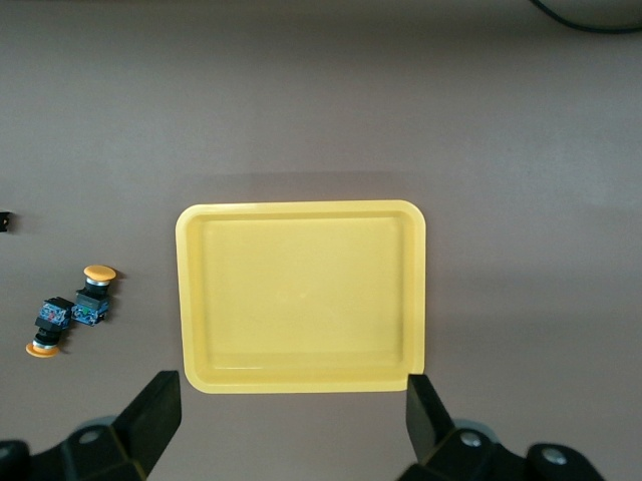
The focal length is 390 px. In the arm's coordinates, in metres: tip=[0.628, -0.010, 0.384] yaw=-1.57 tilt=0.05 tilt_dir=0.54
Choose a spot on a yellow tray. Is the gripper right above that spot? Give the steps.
Yellow tray: pixel (300, 296)
Spot straight below the gripper: (320, 264)
Offset right in the image ≈ -0.030 m
Offset up in the image ≈ -0.045 m
Image right, in the arm's axes = (cos(yaw), sin(yaw)) = (cos(-1.57), sin(-1.57)) = (0.001, -1.000)
Image up, in the arm's axes = (-sin(yaw), cos(yaw)) = (1.000, 0.001)
Move = offset right × image right + offset up × image up = -0.030 × (0.001, -1.000) + (-0.045) × (1.000, 0.001) = (-0.045, 0.030) m
Target = tip + move = (0.628, -0.010) + (-0.045, 0.030) = (0.583, 0.020) m
Length of the move = √((-0.045)² + 0.030²) = 0.054 m
Lined up (within 0.02 m)? 0.054 ≥ 0.02, so no
